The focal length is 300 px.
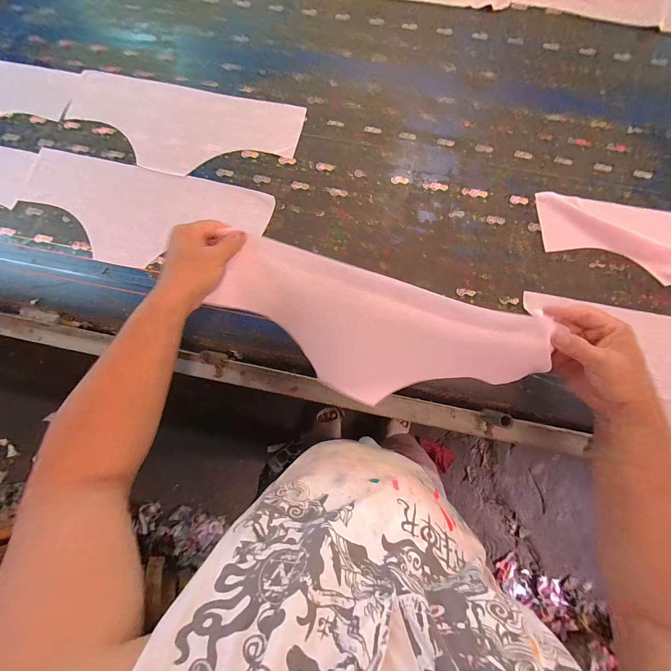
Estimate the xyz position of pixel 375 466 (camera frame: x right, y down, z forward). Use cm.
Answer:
(5.3, 17.5, 39.7)

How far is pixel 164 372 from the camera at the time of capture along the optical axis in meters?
0.380

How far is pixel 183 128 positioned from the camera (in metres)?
0.593

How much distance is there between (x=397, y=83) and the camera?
2.011 ft

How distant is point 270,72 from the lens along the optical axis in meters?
0.630

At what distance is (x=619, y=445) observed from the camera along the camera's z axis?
34.9 cm

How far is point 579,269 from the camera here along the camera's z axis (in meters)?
0.542

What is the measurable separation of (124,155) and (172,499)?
1328 millimetres

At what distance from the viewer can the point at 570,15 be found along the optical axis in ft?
2.105

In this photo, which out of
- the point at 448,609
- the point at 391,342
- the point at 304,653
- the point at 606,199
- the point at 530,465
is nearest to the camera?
the point at 304,653

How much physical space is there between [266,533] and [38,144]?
2.756 ft

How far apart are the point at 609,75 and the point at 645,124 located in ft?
0.447

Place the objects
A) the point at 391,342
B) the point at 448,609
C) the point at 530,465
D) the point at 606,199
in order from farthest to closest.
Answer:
the point at 530,465
the point at 606,199
the point at 391,342
the point at 448,609

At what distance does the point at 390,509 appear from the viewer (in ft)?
1.085

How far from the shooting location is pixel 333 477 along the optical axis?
1.240 ft

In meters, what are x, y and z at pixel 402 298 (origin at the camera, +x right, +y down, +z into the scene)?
(0.091, -0.051, 0.407)

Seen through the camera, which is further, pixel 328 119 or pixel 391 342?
pixel 328 119

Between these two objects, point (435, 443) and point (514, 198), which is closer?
point (514, 198)

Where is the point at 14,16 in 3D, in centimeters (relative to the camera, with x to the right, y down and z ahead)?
(-70.9, -70.5, 64.9)

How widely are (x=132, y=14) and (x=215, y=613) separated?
42.11 inches

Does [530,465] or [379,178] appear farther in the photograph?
[530,465]

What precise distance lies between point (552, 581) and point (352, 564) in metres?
1.507

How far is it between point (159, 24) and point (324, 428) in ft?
4.378
